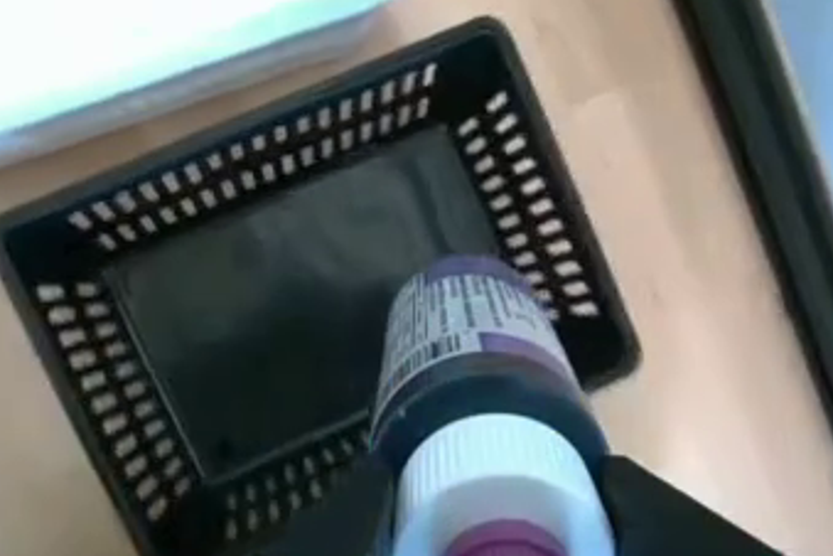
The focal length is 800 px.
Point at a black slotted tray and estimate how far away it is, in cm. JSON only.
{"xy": [305, 289], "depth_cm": 27.2}
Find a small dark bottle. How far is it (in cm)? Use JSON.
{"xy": [473, 392], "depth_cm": 10.5}
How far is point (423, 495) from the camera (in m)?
0.092
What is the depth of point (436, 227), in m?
0.278
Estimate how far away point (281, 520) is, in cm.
23.2
